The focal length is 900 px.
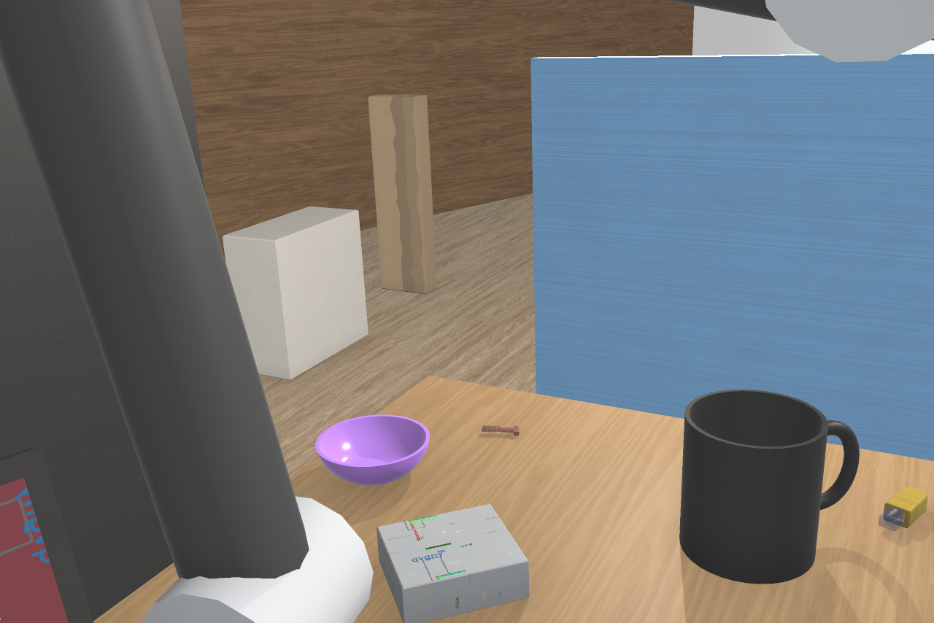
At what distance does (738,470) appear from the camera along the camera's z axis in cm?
55.0

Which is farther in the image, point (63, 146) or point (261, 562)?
point (261, 562)

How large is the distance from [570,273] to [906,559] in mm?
605

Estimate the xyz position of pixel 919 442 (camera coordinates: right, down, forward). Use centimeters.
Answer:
(50.2, 14.5, 99.9)

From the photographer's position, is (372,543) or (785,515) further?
(372,543)

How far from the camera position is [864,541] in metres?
0.609

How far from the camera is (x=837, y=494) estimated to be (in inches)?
24.08

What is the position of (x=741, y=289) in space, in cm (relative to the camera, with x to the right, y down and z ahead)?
(31.7, -2.5, 103.9)

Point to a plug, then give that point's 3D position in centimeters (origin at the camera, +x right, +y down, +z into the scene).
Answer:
(903,508), at (30.1, 13.6, 62.0)

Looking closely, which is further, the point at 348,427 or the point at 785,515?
the point at 348,427

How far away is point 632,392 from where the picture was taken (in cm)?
114.4

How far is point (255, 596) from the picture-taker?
37.6 cm

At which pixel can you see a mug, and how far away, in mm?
(756, 487), 549 mm

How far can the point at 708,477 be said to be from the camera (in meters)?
0.565

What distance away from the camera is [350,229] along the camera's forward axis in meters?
2.793

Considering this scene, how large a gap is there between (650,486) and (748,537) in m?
0.134

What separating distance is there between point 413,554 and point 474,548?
3.9cm

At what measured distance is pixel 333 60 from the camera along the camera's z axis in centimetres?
406.8

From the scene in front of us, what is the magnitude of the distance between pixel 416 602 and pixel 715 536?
0.636 feet
